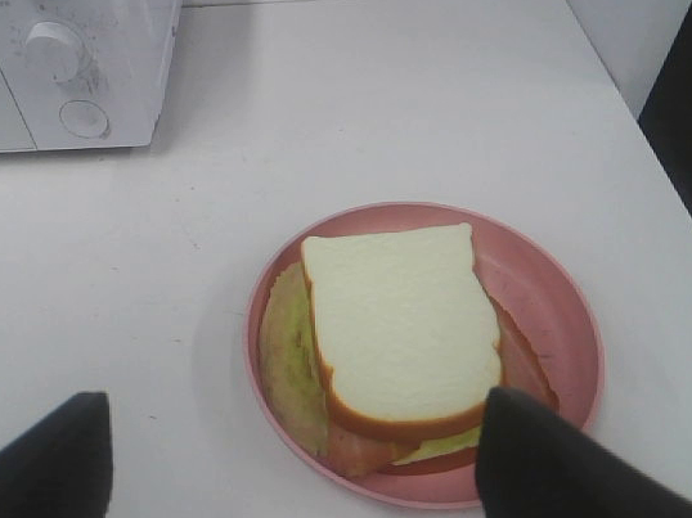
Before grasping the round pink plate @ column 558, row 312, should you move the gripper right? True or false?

True.

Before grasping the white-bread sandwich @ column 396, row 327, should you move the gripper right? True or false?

True.

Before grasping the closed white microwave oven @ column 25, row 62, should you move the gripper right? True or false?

False.

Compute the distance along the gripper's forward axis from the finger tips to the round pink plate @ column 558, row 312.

265 millimetres.

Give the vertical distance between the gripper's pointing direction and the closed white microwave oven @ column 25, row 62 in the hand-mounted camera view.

Up 46 millimetres.

